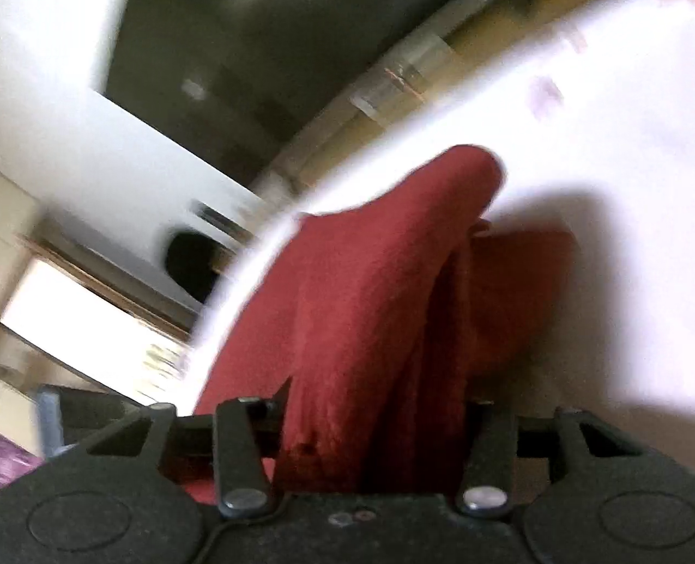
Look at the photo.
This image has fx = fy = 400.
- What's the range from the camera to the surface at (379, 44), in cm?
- 74.0 cm from the camera.
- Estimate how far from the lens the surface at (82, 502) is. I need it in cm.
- 4.6 cm from the camera.
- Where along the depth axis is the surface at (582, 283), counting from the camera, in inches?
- It's 6.1 in away.
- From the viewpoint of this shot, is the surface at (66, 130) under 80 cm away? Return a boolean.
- False
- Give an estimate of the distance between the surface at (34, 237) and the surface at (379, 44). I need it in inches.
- Roughly 112.9 in.
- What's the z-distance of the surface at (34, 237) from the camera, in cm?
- Somewhere near 232.2 cm.
